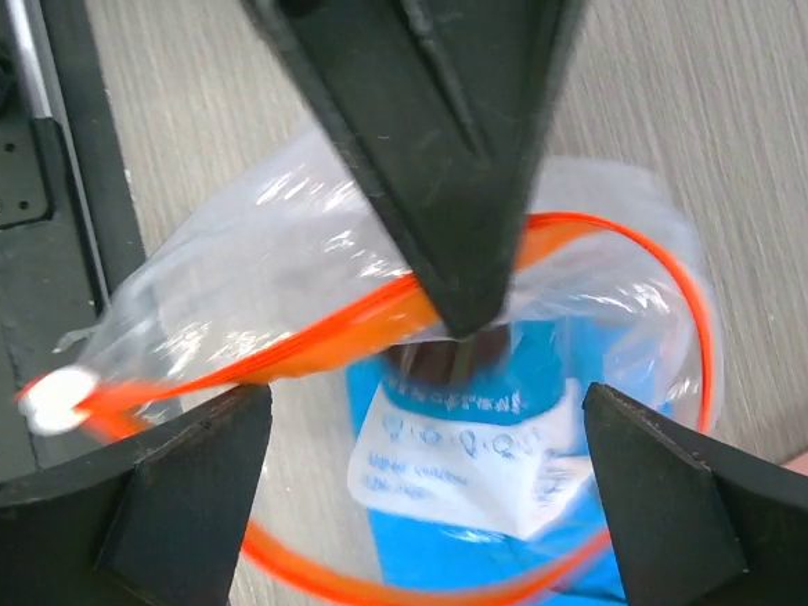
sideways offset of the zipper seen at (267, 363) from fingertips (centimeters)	3.9 left
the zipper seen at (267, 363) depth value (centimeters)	13.6
